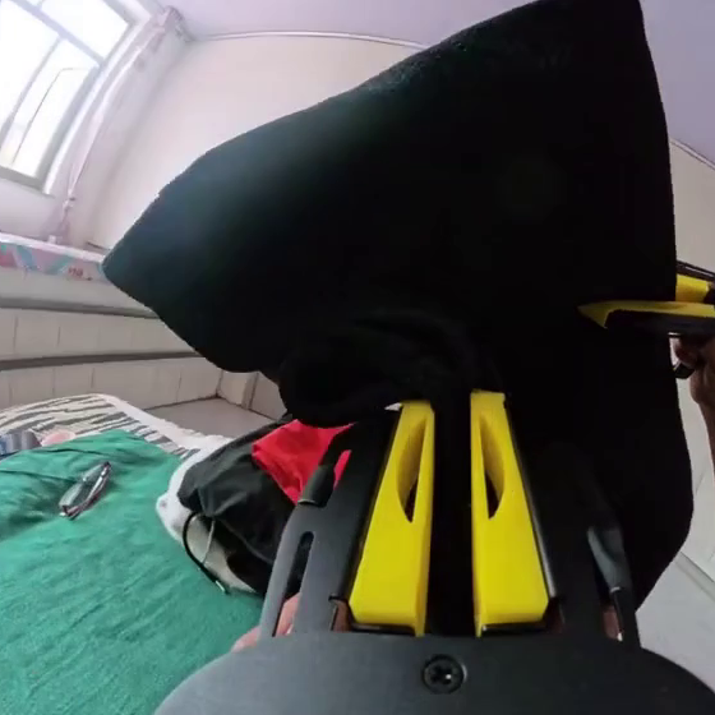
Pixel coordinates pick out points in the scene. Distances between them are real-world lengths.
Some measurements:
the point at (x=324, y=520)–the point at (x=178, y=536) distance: 529 millimeters
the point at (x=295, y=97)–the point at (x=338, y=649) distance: 3313 millimeters
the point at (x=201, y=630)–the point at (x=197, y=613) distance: 27 millimeters
